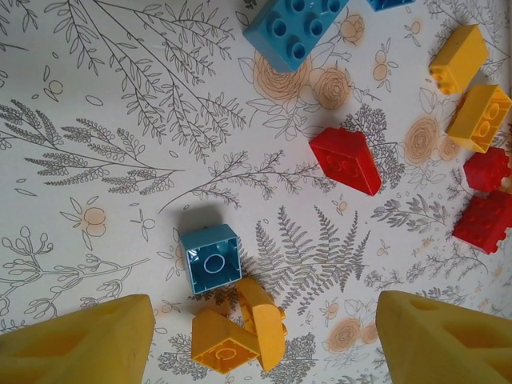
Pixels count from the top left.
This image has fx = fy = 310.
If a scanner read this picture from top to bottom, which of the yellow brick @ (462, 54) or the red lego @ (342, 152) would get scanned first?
The yellow brick.

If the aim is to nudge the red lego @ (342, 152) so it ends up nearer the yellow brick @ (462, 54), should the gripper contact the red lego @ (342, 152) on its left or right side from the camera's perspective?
Left.

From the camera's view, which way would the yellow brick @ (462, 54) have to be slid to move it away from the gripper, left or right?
Right.

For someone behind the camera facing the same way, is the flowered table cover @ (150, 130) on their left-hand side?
Yes.

